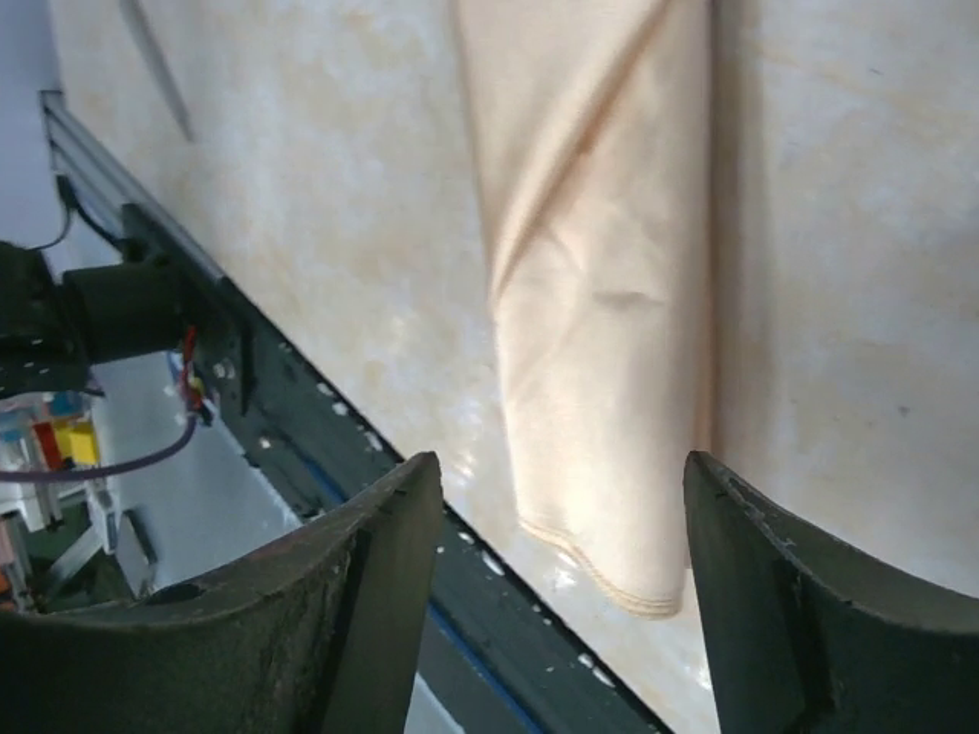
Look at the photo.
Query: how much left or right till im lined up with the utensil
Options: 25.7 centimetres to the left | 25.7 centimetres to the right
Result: 25.7 centimetres to the left
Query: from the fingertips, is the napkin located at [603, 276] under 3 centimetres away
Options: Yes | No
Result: No
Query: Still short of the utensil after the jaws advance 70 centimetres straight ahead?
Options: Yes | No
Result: No
